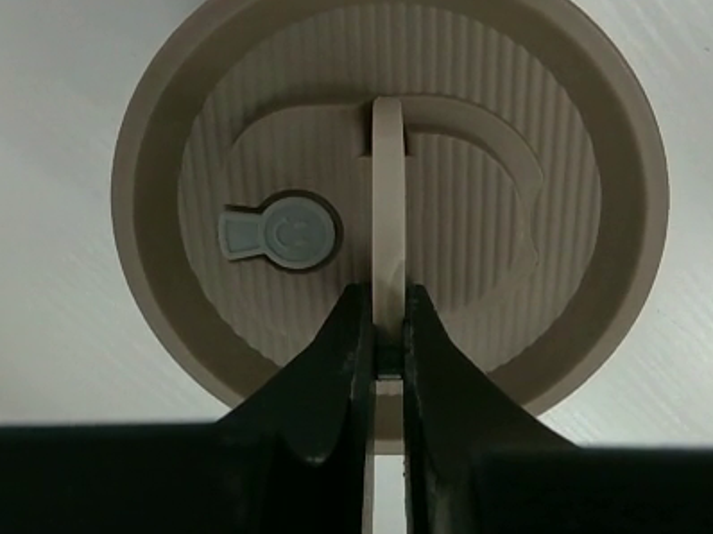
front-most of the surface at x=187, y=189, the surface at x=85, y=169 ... surface at x=187, y=189
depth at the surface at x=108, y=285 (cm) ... 22.9
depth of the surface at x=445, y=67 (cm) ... 13.3
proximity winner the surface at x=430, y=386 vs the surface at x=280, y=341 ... surface at x=430, y=386
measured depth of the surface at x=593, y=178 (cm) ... 14.0
